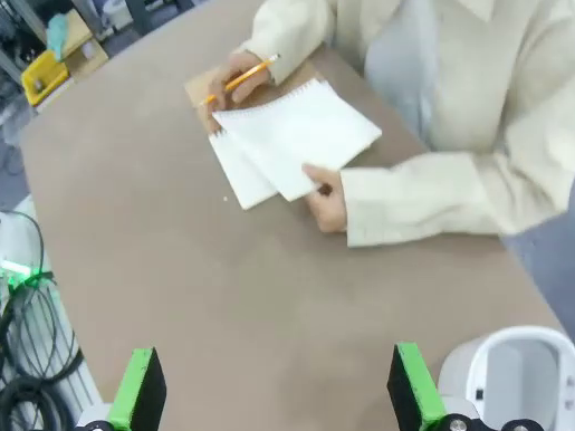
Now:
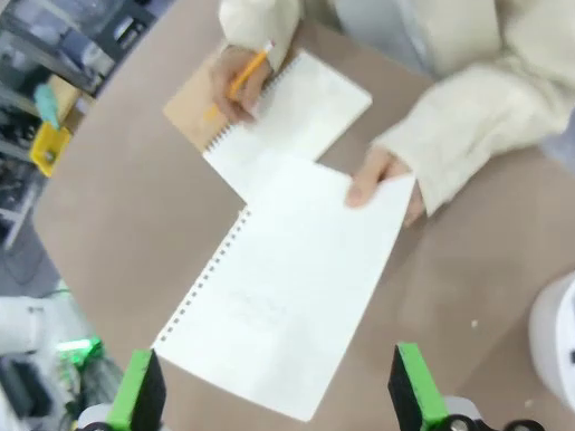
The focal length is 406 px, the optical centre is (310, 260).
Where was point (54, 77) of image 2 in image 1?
[73, 11]
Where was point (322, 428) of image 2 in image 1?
[239, 407]
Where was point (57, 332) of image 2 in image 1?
[6, 248]
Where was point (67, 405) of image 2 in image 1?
out of view
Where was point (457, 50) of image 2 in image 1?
[454, 130]
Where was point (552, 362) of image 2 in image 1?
[460, 394]
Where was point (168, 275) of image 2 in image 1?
[139, 230]
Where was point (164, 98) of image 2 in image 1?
[189, 74]
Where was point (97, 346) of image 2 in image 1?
[36, 277]
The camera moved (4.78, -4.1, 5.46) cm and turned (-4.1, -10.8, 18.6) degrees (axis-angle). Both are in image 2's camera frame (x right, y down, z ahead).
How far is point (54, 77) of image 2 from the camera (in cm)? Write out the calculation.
Same point in image 1: (73, 11)
Lens distortion: too large to triangulate
Estimated depth: about 164.0 cm
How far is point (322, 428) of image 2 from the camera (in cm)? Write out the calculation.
Same point in image 1: (239, 407)
Lens distortion: too large to triangulate
Estimated depth: about 45.0 cm
